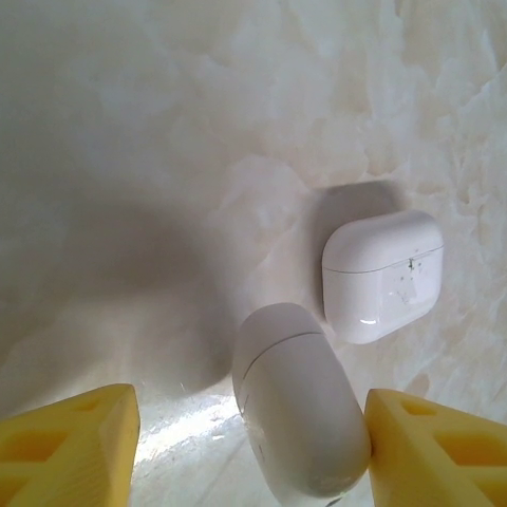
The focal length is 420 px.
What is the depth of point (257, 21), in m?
0.123
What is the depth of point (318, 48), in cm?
13.9
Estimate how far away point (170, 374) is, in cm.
11.9
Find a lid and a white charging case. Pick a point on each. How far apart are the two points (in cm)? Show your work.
Lid: pixel (374, 243), depth ≈ 13.8 cm
White charging case: pixel (383, 261), depth ≈ 14.0 cm
Gap across the image ≈ 0.7 cm
Depth gap = 14.0 - 13.8 = 0.2 cm
Straight-line distance = √(gap across the image² + depth gap²) = √(0.7² + 0.2²) = 0.7 cm
